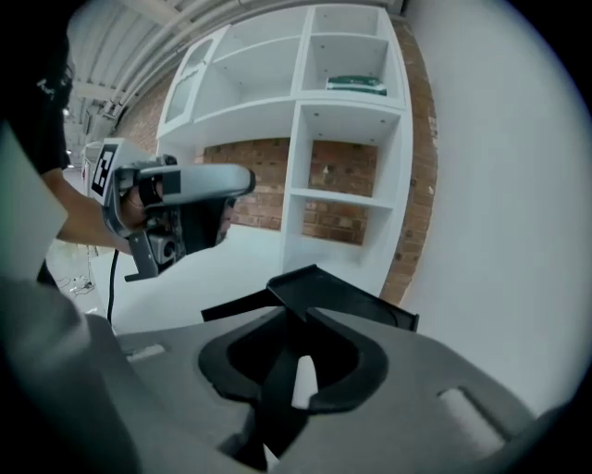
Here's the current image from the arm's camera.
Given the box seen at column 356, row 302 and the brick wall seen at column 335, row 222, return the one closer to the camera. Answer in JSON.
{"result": "box"}
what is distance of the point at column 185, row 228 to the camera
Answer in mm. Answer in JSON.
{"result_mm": 118}
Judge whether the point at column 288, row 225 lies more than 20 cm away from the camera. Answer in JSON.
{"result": true}
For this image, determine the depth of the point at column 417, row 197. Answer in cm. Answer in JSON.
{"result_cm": 52.6}
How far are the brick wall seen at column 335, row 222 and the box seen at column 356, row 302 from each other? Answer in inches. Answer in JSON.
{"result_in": 18.0}
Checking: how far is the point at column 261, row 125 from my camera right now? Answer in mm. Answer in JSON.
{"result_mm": 445}
